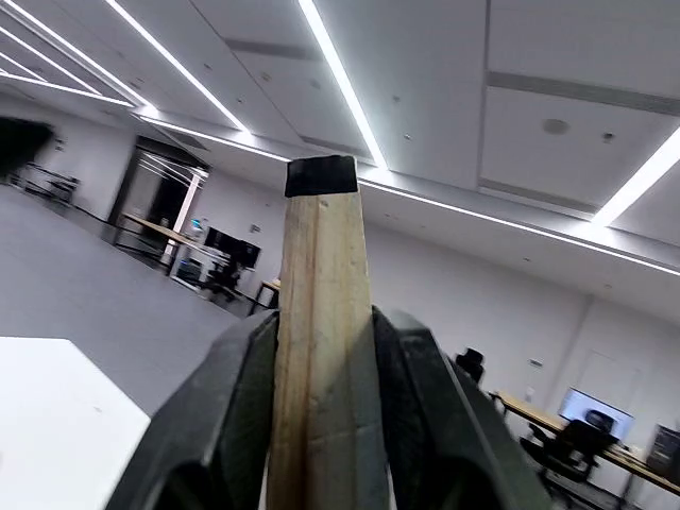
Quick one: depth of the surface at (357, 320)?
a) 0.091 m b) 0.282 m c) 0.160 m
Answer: a) 0.091 m
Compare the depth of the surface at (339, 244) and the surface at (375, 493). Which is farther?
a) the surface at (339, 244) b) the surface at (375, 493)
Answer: a) the surface at (339, 244)
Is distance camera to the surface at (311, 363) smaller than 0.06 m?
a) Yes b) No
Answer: b) No
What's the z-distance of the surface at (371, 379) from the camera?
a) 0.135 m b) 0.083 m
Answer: b) 0.083 m
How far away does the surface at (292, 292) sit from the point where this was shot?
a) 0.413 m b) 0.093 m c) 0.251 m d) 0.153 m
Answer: b) 0.093 m
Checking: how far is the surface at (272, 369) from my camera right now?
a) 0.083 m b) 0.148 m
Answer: a) 0.083 m
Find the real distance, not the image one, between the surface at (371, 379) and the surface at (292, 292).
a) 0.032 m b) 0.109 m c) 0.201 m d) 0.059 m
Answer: a) 0.032 m
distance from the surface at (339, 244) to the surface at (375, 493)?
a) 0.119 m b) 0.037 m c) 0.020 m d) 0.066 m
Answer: d) 0.066 m
